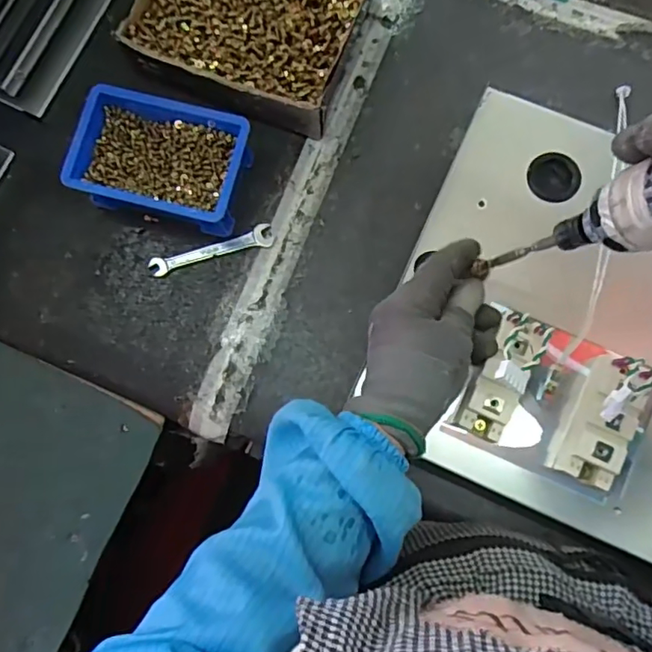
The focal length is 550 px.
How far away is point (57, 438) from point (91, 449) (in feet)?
0.116

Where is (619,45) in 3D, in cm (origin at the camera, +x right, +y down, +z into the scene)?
(28.7, -27.5, 54.2)

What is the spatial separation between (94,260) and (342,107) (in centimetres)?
28.2

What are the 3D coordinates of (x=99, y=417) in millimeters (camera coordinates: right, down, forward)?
(-207, 83, 504)

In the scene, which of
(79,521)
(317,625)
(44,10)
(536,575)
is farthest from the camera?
(44,10)

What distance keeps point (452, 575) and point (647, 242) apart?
22.7cm

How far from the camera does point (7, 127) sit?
1.773ft

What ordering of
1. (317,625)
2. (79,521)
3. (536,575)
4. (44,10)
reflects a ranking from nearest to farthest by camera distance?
(317,625)
(536,575)
(79,521)
(44,10)

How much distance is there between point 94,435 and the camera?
0.505 metres

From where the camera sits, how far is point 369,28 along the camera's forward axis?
0.563m

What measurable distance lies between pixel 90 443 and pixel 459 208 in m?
0.388

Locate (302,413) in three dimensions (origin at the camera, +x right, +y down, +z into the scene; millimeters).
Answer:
(-15, 54, 343)

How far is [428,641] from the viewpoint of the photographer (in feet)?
0.718

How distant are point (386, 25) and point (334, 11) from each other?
6.5 centimetres

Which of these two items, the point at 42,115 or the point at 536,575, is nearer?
the point at 536,575

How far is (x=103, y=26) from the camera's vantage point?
1.864 ft

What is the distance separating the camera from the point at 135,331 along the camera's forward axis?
0.516 metres

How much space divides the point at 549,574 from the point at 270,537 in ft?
0.603

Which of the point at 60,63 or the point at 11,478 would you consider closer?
the point at 11,478

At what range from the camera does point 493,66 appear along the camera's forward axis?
0.542 m

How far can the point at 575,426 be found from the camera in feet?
1.329

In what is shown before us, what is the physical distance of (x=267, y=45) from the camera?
21.03 inches

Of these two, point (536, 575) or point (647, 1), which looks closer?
point (536, 575)
